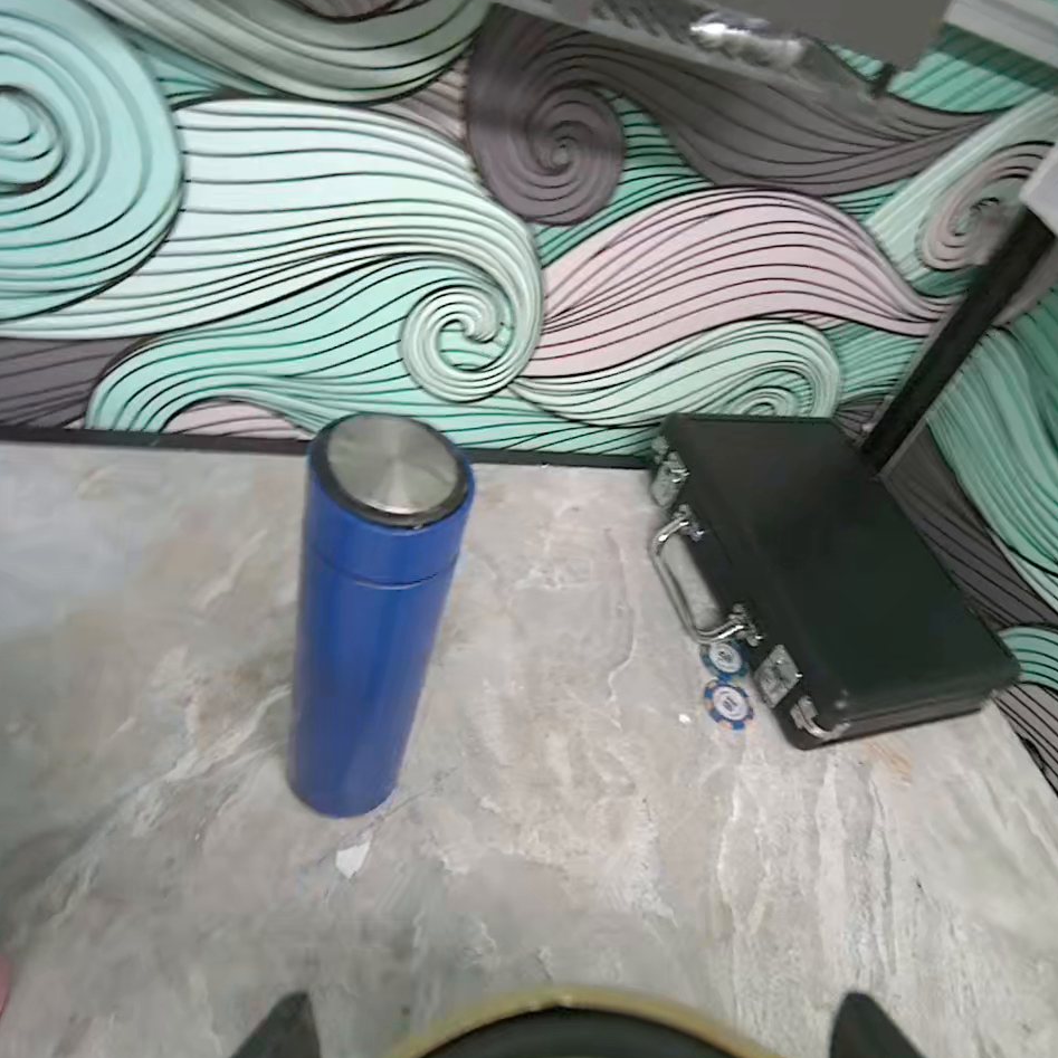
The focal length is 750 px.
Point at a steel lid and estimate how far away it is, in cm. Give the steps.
Pixel: (391, 461)
Edges: (319, 457), (467, 482)
Apparent size = √((467 − 319)² + (482 − 457)²) = 150 px
Physical size ≈ 5.5 cm
Distance from the camera = focal length × physical size / apparent size = 750 × 5.5 / 150 = 27.5 cm
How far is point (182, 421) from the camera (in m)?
0.590
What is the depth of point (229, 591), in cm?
49.8
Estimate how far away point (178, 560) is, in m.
0.500
